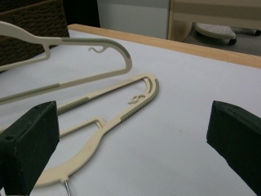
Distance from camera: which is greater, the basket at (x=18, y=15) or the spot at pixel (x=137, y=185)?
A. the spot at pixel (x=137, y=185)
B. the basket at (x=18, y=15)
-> B
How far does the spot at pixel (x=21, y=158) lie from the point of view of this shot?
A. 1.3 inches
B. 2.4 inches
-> B
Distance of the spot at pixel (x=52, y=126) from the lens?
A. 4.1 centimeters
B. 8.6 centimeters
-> B
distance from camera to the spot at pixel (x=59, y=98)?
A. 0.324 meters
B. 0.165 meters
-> A
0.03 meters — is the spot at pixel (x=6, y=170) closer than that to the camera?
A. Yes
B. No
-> B
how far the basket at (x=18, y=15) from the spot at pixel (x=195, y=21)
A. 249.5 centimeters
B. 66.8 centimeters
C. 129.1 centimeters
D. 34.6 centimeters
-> C
